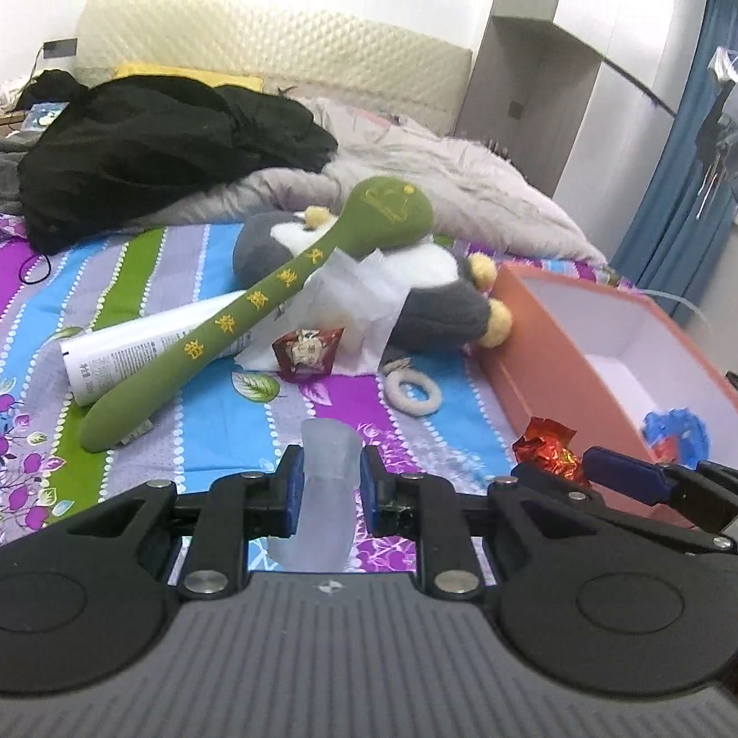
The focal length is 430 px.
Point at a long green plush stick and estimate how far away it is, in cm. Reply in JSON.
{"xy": [385, 213], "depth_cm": 44.0}
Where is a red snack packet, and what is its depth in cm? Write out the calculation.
Pixel: (306, 352)
Edges: (276, 356), (335, 355)
Size in pixels = sqrt((335 - 276)**2 + (356 - 355)**2) = 59 px
Physical size ~ 5.6 cm
Depth = focal length * physical size / size in pixels = 430 * 5.6 / 59 = 40.8 cm
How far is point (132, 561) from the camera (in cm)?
6.1
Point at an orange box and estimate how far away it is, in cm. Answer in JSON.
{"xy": [599, 336], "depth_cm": 56.1}
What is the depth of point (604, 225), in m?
1.967
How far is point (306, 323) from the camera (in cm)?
41.2
